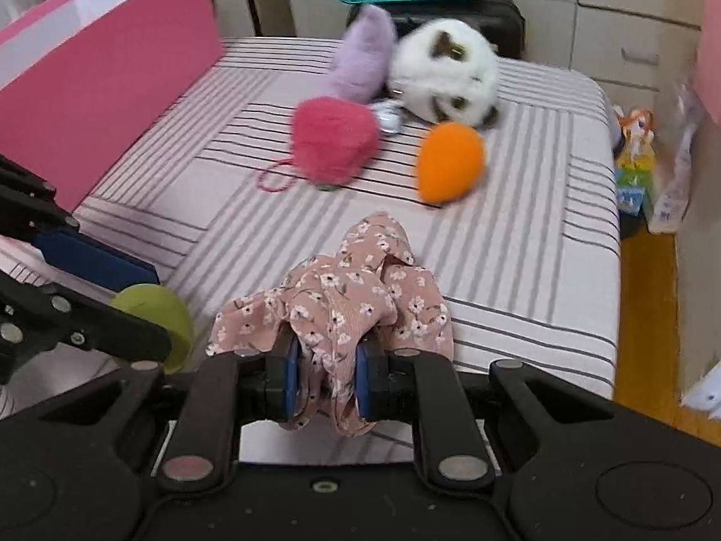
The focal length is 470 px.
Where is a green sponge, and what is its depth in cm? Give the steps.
Position in the image: (162, 310)
Opposite edges: (132, 285), (189, 354)
Apparent size = √((189 − 132)² + (354 − 285)²) = 89 px
Actual size ≈ 3.7 cm
Depth = focal length × actual size / apparent size = 470 × 3.7 / 89 = 19.5 cm
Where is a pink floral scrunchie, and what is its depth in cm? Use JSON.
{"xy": [337, 298], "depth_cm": 13.3}
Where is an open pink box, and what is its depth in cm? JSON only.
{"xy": [80, 72], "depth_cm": 29.1}
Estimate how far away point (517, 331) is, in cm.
20.1
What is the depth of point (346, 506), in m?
0.05
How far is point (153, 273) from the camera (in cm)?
20.3
